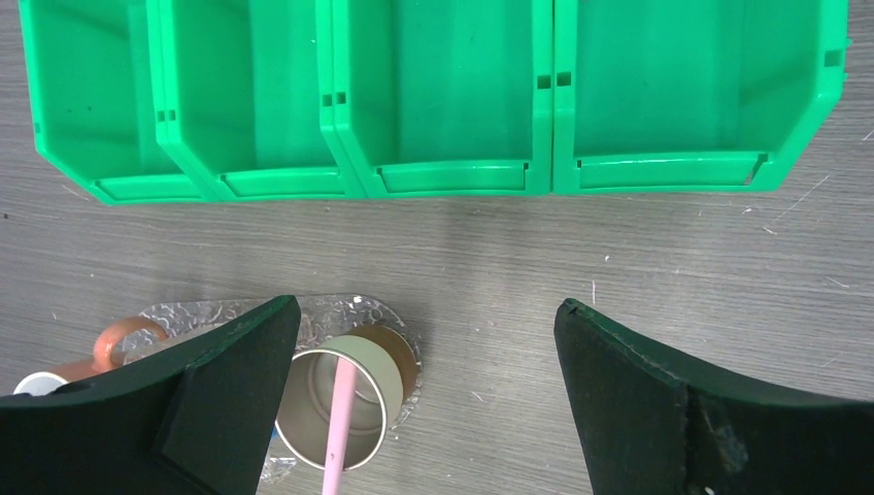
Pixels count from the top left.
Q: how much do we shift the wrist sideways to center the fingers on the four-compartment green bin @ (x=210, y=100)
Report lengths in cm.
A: Left 15.0 cm
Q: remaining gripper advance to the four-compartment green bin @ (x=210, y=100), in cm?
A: ~19.7 cm
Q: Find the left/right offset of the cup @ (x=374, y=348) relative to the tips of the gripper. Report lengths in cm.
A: Left 3.4 cm
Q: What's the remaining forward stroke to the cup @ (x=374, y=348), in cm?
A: ~5.7 cm
